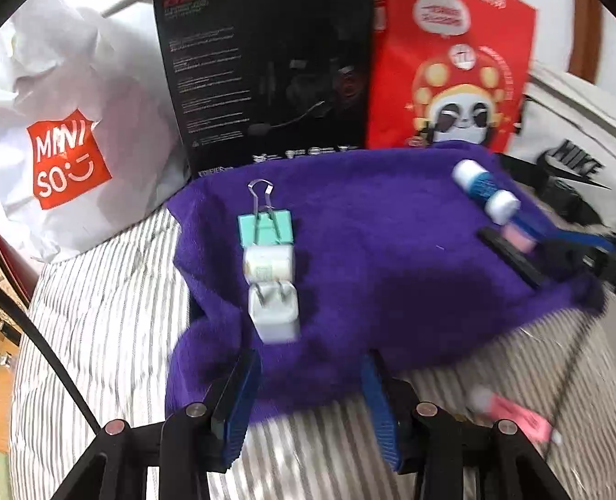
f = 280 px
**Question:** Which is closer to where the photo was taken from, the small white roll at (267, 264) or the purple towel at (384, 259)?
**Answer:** The small white roll.

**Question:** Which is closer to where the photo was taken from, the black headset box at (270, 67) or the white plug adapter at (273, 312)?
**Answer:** The white plug adapter.

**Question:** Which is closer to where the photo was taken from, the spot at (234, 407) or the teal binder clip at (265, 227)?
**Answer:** The spot at (234, 407).

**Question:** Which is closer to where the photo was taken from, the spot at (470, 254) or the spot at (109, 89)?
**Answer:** The spot at (109, 89).

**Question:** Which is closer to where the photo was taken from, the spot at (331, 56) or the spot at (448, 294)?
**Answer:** The spot at (448, 294).

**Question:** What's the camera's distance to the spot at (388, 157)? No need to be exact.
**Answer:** Around 28 cm.

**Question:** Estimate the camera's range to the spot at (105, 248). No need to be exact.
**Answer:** Around 25 cm.

